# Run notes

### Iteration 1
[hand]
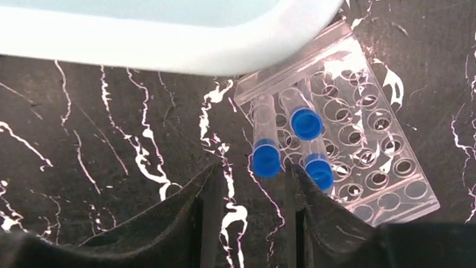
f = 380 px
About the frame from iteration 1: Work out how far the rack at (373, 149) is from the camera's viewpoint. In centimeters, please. That's 25.8 cm.
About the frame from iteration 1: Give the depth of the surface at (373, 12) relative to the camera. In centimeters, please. 21.9 cm or so.

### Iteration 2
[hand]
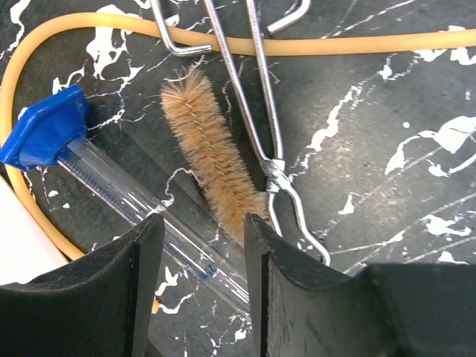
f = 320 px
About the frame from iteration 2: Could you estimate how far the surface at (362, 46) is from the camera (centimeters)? I'd estimate 16.0 cm.

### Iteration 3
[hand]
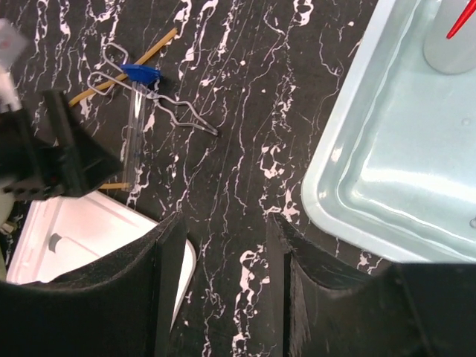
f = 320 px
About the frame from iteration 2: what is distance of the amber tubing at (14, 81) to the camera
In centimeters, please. Roughly 18.7 cm from the viewpoint.
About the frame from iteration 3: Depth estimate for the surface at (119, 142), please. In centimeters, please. About 47.7 cm from the camera.
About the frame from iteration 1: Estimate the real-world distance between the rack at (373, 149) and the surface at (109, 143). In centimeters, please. 18.6 cm
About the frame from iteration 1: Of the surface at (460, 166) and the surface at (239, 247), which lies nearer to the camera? The surface at (460, 166), it seems.
